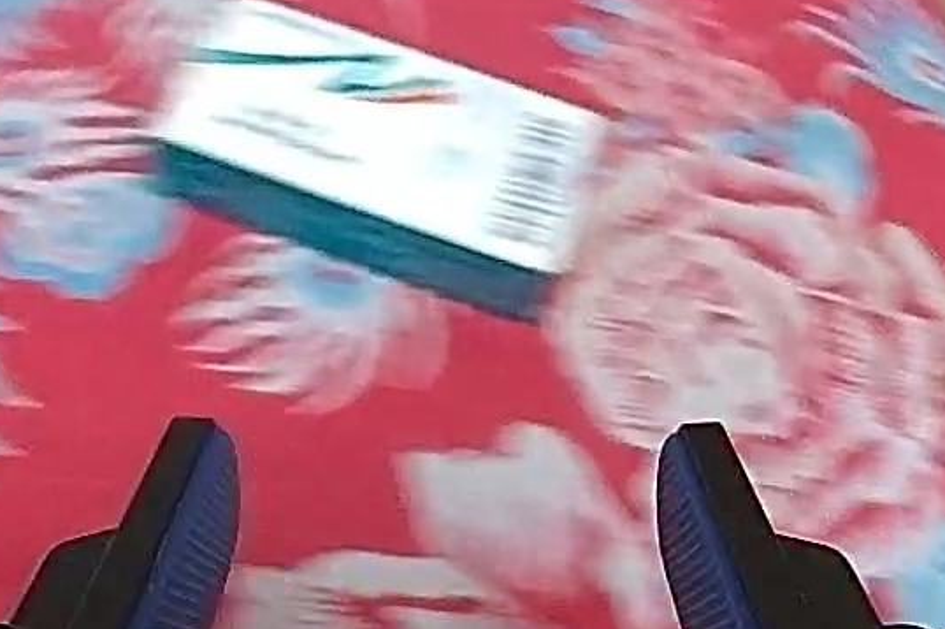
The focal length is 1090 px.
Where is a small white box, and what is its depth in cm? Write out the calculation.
Pixel: (408, 164)
Edge pixels: (171, 82), (578, 223)
Apparent size = √((578 - 171)² + (223 - 82)²) = 431 px
True size ≈ 9.3 cm
Distance from the camera = focal length · true size / apparent size = 1090 · 9.3 / 431 = 23.5 cm
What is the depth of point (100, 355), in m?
0.207
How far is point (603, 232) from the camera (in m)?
0.252
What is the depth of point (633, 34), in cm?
30.2
